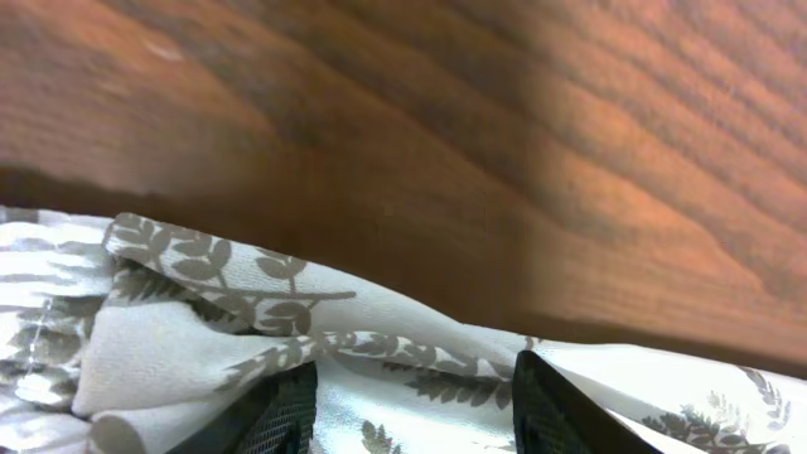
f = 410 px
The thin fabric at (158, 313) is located 0.054 m from the end effector's fingertips.
